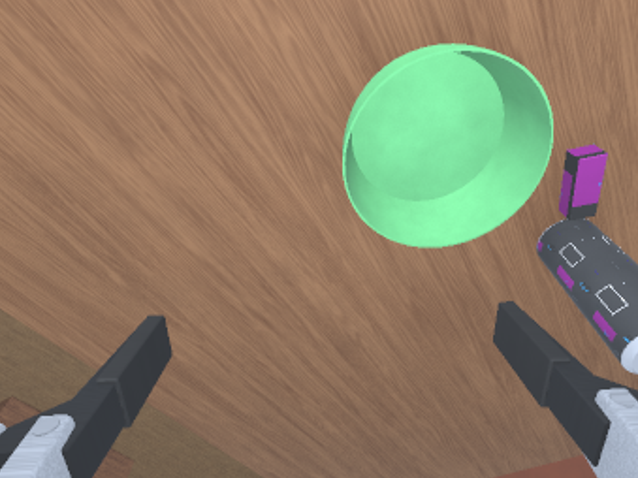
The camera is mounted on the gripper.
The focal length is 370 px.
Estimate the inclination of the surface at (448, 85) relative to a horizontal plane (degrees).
0
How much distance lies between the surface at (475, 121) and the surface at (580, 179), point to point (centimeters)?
10
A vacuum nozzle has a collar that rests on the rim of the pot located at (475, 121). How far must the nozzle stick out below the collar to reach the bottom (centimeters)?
6
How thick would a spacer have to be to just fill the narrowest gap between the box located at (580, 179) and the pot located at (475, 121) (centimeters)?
5
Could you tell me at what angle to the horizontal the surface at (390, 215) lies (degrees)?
82
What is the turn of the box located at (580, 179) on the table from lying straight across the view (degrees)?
76
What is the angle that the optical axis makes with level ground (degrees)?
56
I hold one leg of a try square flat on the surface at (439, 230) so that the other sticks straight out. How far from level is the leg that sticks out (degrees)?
4
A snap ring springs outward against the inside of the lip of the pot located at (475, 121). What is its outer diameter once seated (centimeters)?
13
